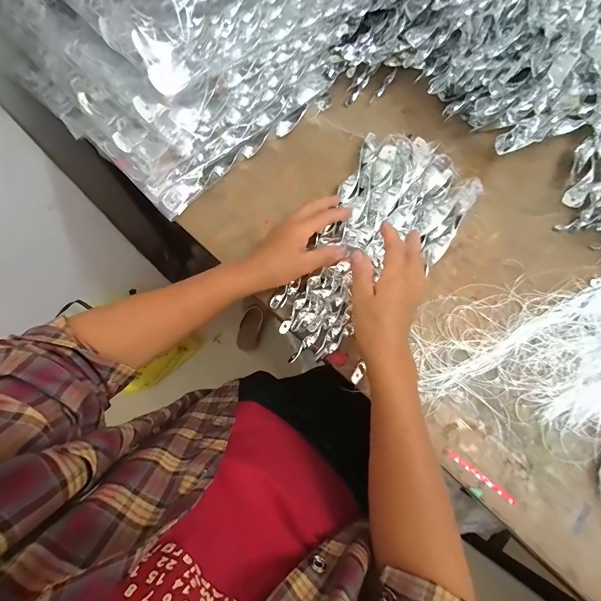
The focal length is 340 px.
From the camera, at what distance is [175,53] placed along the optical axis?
1.065 feet

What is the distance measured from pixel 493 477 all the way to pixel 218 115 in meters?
0.514

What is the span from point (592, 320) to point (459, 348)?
0.170m

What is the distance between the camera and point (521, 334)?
41.4cm

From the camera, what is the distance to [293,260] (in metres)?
0.385

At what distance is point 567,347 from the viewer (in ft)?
1.339

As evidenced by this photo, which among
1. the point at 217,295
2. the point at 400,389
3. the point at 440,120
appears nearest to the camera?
the point at 400,389

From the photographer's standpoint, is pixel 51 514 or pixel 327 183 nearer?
pixel 51 514

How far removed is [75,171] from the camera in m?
0.837

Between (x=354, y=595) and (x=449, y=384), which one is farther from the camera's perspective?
(x=449, y=384)

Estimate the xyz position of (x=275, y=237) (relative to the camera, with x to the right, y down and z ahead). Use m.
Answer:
(-0.028, -0.071, 0.389)

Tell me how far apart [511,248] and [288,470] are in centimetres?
39.5

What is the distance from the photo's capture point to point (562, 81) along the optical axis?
1.406 feet

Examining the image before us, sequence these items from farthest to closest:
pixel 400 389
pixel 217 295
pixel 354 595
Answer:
pixel 217 295
pixel 400 389
pixel 354 595

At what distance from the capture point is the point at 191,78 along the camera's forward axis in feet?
1.114

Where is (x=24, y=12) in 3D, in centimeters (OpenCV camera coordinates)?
(-31.7, -33.0, 39.4)

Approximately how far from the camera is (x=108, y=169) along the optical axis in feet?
2.858

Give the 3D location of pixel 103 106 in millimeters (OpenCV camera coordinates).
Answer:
(-234, -231, 408)

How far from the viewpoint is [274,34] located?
0.385 metres

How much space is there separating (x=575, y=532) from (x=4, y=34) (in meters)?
0.896

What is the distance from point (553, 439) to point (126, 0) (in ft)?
2.003

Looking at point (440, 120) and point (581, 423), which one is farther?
point (440, 120)

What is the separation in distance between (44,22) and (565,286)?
697 millimetres
